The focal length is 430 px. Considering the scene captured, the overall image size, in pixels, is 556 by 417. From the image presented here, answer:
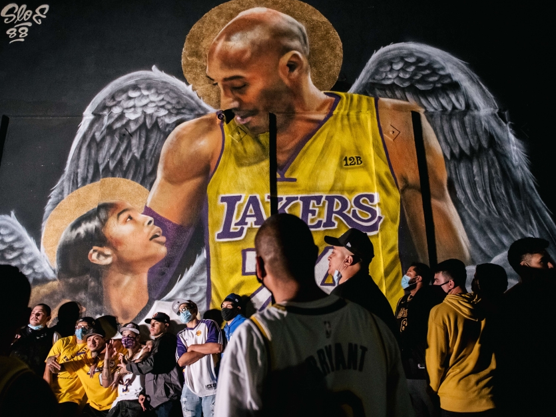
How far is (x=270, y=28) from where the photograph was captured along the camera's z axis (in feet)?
25.0

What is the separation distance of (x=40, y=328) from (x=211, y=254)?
255cm

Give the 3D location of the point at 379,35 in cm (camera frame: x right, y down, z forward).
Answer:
(183, -313, 783)

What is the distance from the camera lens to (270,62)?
7.46 m

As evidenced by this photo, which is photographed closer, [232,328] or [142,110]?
[232,328]

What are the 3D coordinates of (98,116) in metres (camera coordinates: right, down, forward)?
(-3.08, -1.59, 7.38)

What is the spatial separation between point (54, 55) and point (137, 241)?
12.8 feet

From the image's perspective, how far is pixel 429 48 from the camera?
7.84 m

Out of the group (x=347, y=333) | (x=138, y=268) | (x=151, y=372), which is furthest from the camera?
(x=138, y=268)

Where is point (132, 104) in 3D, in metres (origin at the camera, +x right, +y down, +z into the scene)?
(-2.53, -1.81, 7.45)

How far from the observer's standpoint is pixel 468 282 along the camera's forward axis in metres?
6.63

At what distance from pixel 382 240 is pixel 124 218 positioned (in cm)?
409

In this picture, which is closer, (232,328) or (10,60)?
(232,328)

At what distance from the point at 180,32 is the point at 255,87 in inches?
72.0

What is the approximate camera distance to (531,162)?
7292mm

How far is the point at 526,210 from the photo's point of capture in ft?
23.1

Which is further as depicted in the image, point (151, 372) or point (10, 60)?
point (10, 60)

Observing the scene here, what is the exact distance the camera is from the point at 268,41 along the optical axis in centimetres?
755

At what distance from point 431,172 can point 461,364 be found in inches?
160

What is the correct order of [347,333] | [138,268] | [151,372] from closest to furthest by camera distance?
1. [347,333]
2. [151,372]
3. [138,268]

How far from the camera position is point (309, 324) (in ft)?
5.60

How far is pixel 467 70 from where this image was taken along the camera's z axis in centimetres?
771

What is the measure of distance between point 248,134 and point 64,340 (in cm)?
409
